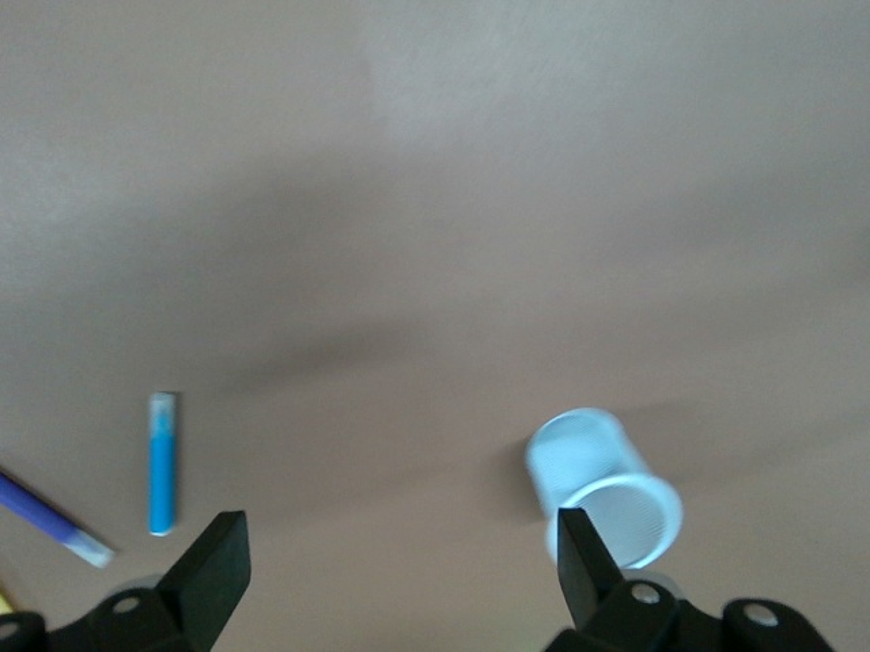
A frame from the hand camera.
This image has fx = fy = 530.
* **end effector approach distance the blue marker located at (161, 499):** 25.9 cm
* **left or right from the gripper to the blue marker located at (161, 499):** left
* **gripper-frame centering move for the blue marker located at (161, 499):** 21.6 cm left, 11.3 cm down
